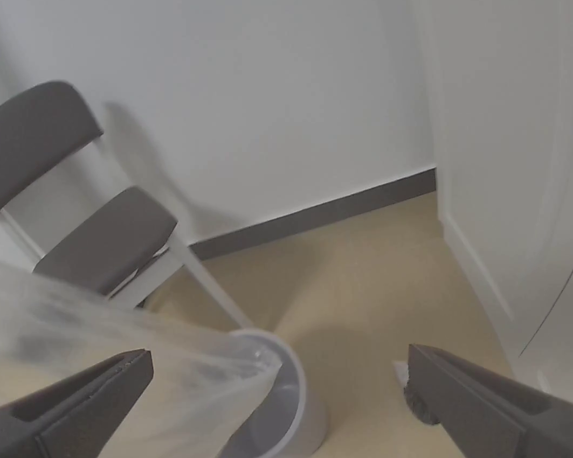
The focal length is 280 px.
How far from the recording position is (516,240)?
1.105 ft

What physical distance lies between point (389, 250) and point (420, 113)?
400 mm

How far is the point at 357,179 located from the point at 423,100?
12.06 inches

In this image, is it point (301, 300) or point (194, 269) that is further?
point (301, 300)

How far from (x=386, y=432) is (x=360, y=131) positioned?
72.7 cm

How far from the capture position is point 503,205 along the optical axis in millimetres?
349

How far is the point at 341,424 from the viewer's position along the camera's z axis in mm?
503

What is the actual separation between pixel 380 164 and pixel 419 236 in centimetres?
24.4

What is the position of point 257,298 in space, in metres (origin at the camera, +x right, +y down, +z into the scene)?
(-0.085, 0.209, 0.829)

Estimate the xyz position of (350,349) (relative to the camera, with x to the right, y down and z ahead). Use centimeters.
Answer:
(15.0, 28.1, 61.8)

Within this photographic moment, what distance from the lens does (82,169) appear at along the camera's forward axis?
0.778 metres

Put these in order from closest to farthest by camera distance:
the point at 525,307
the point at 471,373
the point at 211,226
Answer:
the point at 471,373
the point at 525,307
the point at 211,226

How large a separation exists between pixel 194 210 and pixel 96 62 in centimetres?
54.2

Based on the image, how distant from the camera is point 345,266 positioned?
31.56 inches

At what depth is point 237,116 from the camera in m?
0.707

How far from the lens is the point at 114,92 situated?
0.633 meters

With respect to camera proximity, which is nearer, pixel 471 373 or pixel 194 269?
pixel 471 373

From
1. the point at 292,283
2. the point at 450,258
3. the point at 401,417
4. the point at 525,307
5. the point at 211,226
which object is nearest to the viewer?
the point at 525,307

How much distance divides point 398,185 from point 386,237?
0.179m

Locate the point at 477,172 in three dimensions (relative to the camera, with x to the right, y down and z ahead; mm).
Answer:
(315, -89, 399)

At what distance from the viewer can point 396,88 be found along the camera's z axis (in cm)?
66.4

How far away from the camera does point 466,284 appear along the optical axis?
612mm
